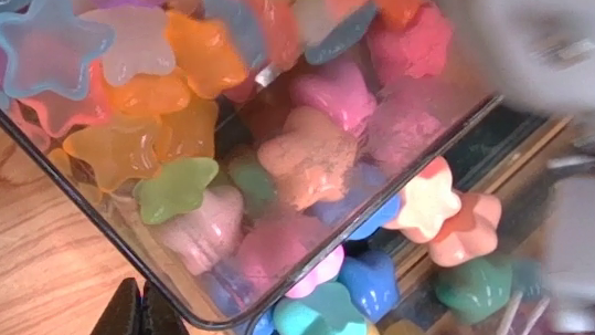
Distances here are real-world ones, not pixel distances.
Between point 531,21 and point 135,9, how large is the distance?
0.086 metres

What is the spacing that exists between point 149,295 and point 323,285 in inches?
2.37

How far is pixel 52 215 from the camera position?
0.165m

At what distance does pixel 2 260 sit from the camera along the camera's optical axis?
6.37 inches

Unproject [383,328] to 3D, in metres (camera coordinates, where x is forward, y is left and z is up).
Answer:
(0.214, -0.024, -0.047)

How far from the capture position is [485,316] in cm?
22.9

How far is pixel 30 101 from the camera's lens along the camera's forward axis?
143mm

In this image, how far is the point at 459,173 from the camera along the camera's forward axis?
0.215 meters

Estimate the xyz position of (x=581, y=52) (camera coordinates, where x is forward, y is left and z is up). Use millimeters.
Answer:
(90, -31, 13)

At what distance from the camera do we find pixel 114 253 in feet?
0.582

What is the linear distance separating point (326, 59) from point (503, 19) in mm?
74

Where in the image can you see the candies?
(209, 50)

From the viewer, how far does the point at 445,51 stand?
16.8cm

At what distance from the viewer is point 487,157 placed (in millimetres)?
218
